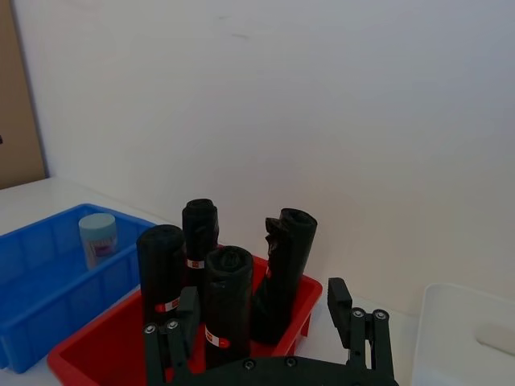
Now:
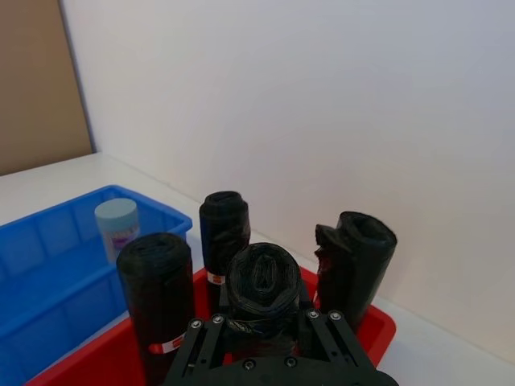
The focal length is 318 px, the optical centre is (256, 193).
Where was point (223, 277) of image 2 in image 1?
[201, 261]
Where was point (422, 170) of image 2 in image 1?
[334, 181]
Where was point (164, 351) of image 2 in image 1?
[166, 309]
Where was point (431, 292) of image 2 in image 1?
[347, 269]
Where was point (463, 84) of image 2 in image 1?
[353, 125]
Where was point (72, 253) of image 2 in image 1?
[50, 265]
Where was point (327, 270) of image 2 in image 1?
[274, 248]
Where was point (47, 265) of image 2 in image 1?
[28, 276]
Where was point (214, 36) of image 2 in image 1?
[177, 82]
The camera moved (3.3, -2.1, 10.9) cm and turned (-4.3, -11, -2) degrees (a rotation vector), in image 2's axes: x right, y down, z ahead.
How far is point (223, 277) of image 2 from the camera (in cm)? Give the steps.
In image 1: (201, 261)
Lens distortion: small
Without the rotation = (201, 261) rotated by (4.3, 11, 2) degrees = (261, 235)
Shift in y = 235 - 277 = -42 px
Pixels from centre = 235 - 193 = 42 px
Depth = (focal length * move down - pixels from centre * move ahead) / shift = (318 * (-2.1) - 42 * 10.9) / (-42) = (-667.8 - 457.8) / (-42) = -1125.6 / (-42) = 26.8 cm
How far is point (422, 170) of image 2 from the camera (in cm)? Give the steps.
In image 1: (334, 181)
Lens distortion: small
Without the rotation = (334, 181) rotated by (4.3, 11, 2) degrees = (404, 159)
Shift in x = 404 - 422 = -18 px
Pixels from centre = 404 - 256 = 148 px
Depth = (focal length * move right - pixels from centre * move ahead) / shift = (318 * 3.3 - 148 * 10.9) / (-18) = (1049.4 - 1613.2) / (-18) = -563.8 / (-18) = 31.3 cm
